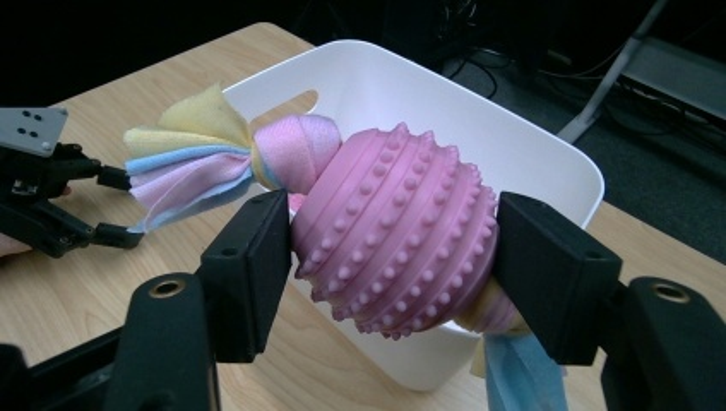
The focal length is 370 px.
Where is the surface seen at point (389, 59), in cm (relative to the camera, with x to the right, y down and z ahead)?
(2.5, -13.2, 33.3)

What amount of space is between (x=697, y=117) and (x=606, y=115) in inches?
14.67

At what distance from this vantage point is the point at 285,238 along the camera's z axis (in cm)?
9.6

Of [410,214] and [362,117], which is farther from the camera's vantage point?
[362,117]

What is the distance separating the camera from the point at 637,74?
1325 millimetres

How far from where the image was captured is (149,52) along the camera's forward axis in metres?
0.801

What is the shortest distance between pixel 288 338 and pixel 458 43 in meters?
1.664

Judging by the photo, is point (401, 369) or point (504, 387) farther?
point (401, 369)

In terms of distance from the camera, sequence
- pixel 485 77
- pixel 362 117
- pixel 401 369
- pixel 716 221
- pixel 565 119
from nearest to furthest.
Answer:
1. pixel 401 369
2. pixel 362 117
3. pixel 716 221
4. pixel 565 119
5. pixel 485 77

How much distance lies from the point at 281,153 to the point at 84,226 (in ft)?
1.040

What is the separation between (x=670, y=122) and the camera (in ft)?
5.195

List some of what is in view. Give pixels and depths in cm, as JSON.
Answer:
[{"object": "pink knobbly toy", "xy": [398, 232], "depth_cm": 8.6}, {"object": "tub", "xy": [529, 158], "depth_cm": 28.6}]

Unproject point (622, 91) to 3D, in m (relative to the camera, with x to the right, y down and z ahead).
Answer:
(1.194, -0.526, 1.686)

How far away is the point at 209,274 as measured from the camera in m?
0.071

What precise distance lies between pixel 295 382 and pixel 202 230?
0.182m

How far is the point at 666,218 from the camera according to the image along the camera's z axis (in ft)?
4.086

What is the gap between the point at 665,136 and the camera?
152.2cm

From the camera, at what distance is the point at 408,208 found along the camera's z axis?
87 millimetres
